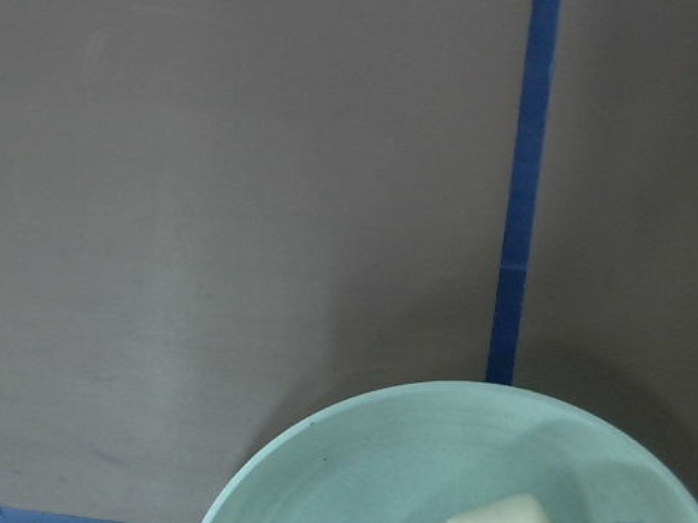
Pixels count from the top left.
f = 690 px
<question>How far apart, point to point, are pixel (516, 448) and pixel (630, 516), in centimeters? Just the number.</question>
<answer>4.7</answer>
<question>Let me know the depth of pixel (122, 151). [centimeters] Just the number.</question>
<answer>25.4</answer>
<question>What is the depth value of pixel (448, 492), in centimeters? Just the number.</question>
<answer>25.3</answer>
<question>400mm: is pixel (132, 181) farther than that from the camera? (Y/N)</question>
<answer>N.</answer>
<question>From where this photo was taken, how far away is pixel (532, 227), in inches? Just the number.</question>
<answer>9.7</answer>
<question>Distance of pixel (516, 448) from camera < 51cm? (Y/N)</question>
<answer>Y.</answer>
